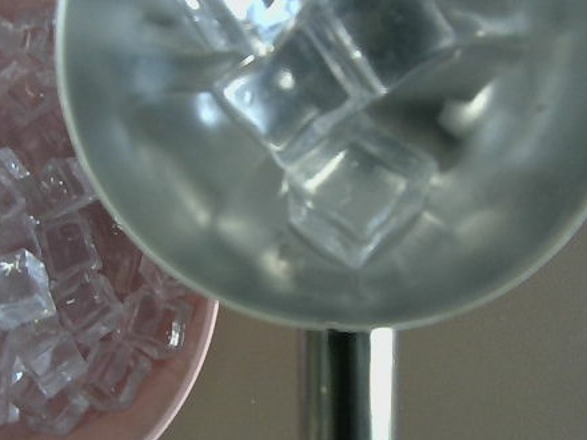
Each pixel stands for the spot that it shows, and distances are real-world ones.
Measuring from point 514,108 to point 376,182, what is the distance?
33mm

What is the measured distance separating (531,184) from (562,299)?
0.18 meters

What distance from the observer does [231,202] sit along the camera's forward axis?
0.12 m

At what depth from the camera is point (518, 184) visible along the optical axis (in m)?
0.13

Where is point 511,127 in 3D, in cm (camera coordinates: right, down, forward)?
(4.5, -1.9, 13.0)

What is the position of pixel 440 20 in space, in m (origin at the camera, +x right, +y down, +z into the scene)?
(0.029, -0.039, 0.123)

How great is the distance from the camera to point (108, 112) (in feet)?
0.40

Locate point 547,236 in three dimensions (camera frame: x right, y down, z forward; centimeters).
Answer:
(5.2, 0.3, 12.7)

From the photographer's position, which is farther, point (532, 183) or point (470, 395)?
point (470, 395)

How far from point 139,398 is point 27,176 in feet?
0.32

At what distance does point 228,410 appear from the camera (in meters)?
0.30

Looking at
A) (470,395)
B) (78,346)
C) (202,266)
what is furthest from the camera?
(470,395)

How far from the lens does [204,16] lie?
0.410 ft

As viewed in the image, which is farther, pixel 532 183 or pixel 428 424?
pixel 428 424

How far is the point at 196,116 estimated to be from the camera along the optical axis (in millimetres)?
127

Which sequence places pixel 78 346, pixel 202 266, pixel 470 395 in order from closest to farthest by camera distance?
pixel 202 266, pixel 78 346, pixel 470 395

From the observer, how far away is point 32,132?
23.5 centimetres

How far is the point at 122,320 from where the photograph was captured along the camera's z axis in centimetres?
24.0

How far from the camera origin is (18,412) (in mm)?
241

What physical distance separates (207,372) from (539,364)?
159 mm

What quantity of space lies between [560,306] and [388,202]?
7.75 inches
